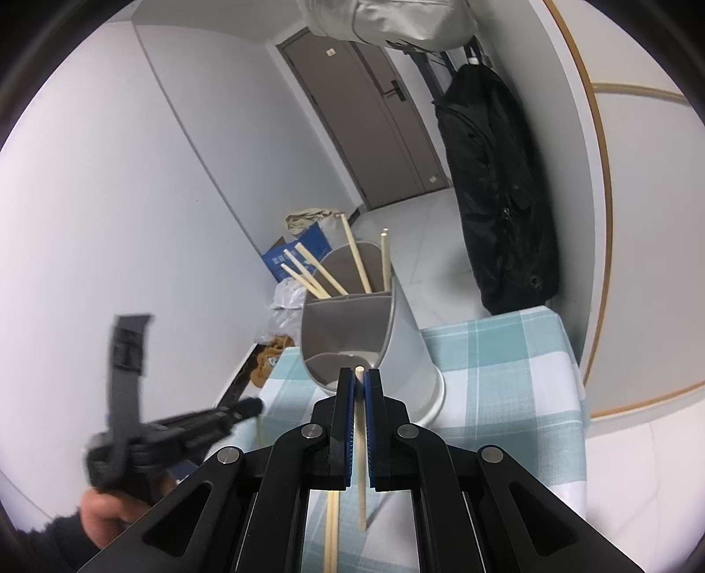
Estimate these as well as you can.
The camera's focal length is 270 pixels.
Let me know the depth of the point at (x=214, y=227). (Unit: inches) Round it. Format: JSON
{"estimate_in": 47}
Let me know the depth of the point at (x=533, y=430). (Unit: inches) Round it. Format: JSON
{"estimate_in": 8}
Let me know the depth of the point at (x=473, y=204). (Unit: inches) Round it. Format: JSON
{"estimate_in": 14}
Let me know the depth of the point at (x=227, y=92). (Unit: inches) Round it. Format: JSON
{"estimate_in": 49}
